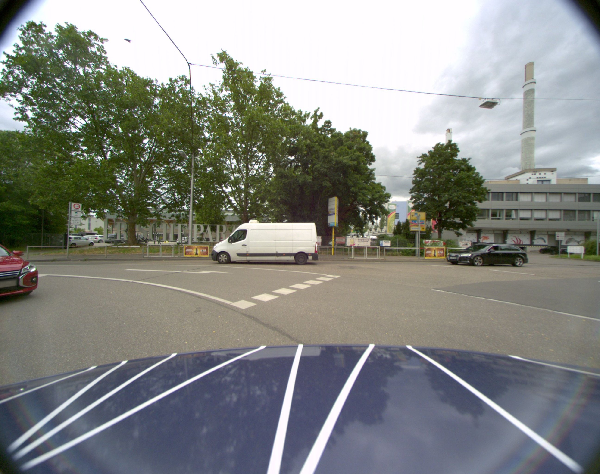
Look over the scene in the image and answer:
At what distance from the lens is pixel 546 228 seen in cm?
3904

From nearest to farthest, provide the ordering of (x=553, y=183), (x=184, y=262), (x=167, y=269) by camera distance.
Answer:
(x=167, y=269) → (x=184, y=262) → (x=553, y=183)

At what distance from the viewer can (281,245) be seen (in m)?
11.7

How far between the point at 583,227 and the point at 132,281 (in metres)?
64.9

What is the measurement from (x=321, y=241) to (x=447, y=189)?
20.2 m

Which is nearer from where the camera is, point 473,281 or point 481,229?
point 473,281

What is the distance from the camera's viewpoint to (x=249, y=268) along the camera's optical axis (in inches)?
427

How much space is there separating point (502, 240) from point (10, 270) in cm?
5927

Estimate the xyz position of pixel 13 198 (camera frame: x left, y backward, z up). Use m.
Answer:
(29.86, -21.88, 4.25)

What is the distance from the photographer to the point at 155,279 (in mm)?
7826

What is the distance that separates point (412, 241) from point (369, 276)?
13.7 meters

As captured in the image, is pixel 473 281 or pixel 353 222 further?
pixel 353 222

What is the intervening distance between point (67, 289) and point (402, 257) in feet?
68.0

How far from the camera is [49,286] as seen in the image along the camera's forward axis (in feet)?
22.0

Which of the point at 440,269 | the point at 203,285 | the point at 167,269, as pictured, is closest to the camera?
the point at 203,285

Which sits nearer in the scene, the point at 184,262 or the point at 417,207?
the point at 184,262

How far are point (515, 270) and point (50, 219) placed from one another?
4659cm

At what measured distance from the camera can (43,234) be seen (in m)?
24.6

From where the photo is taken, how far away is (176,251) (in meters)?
19.7

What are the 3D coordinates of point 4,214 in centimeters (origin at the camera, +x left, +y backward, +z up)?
(3286, -2335, 276)

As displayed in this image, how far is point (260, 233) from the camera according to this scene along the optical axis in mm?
11809

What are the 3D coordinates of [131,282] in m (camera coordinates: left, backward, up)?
(5.79, -7.18, -1.48)

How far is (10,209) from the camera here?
21.0 m
